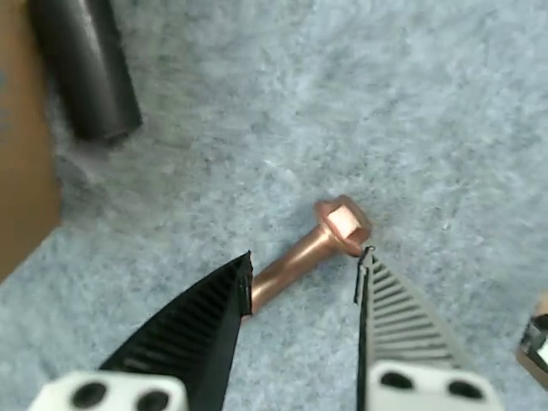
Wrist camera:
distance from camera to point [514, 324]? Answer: approximately 145 millimetres
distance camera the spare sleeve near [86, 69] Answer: approximately 98 millimetres
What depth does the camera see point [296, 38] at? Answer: approximately 106 millimetres
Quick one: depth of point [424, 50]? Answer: approximately 106 millimetres
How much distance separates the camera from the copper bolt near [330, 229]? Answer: approximately 121 millimetres
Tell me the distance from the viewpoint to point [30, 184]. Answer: approximately 103 millimetres
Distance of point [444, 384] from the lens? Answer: approximately 72 millimetres
